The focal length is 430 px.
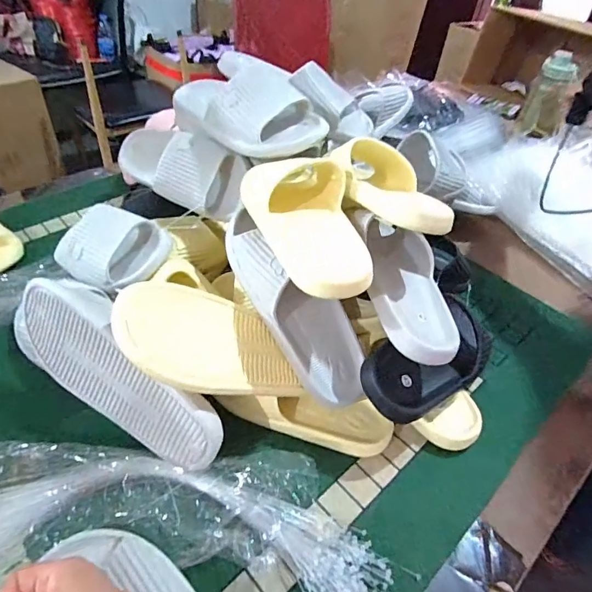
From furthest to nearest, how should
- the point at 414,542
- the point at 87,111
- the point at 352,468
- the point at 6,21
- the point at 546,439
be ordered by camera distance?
the point at 6,21
the point at 87,111
the point at 546,439
the point at 352,468
the point at 414,542

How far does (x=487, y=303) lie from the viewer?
67.2 cm

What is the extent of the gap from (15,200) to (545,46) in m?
1.69

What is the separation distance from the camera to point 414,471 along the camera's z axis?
0.48 metres

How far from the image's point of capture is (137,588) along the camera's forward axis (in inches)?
13.49

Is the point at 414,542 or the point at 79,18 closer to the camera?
the point at 414,542

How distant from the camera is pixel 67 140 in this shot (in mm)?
2089

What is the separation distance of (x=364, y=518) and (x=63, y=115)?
2.27m

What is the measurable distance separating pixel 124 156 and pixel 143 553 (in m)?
0.58

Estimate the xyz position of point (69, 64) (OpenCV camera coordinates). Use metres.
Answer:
(-1.043, -1.066, 1.969)

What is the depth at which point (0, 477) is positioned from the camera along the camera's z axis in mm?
434

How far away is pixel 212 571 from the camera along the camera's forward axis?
0.39 metres

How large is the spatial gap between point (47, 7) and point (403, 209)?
7.797 ft

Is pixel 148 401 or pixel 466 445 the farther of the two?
pixel 466 445

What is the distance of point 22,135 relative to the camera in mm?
1776

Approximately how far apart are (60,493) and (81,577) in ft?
0.48

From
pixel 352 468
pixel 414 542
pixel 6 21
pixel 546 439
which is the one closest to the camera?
pixel 414 542

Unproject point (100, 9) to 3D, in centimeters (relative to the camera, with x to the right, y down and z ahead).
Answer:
(-95.3, -139.7, 208.2)

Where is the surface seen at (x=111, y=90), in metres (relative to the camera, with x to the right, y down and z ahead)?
(-0.983, -1.094, 2.275)

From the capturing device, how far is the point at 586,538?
1002mm

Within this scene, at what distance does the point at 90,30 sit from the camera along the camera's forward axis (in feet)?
6.93

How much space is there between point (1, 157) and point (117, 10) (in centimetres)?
95.1

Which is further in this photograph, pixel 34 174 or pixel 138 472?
pixel 34 174
